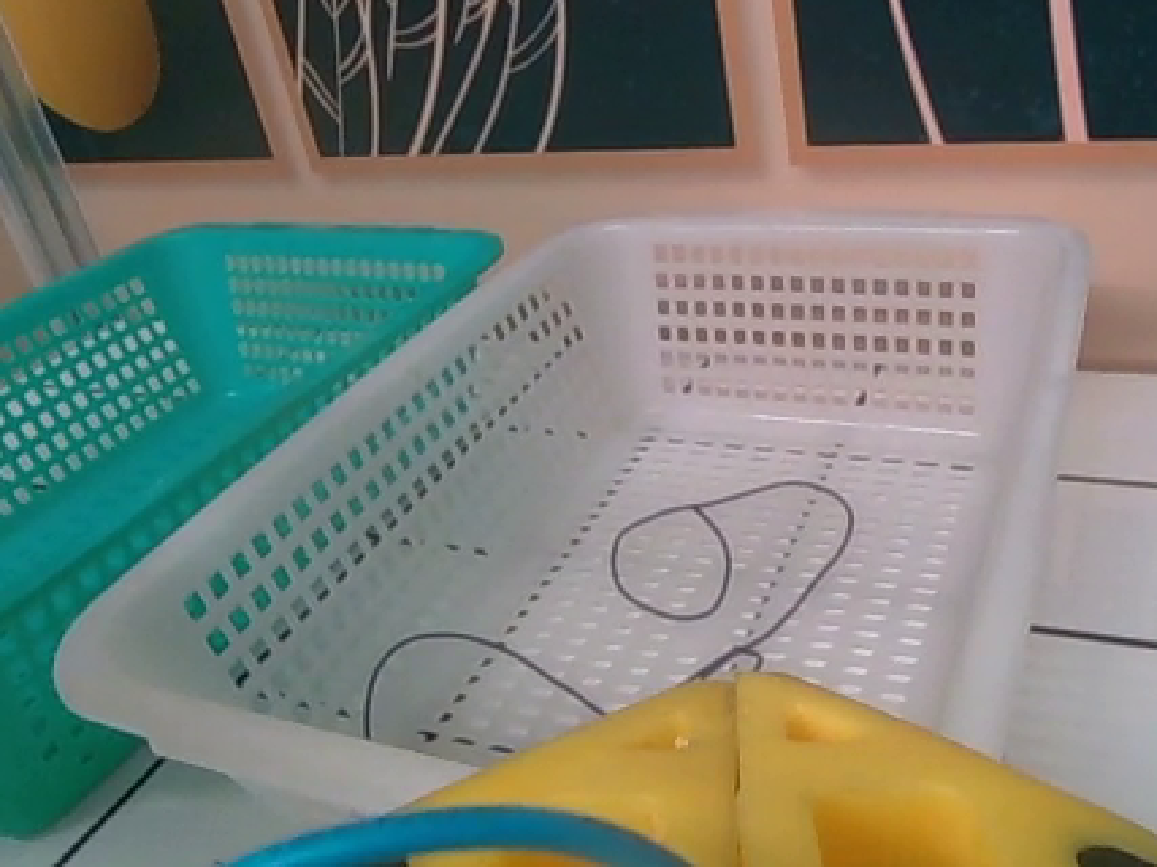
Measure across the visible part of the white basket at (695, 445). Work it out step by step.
Physical size ≈ 27.9 cm
Edges: (157, 549), (1052, 463)
Apparent size = √((1052 − 157)² + (549 − 463)²) = 899 px
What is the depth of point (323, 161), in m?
0.736
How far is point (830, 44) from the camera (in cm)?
57.0
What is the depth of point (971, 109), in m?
0.559
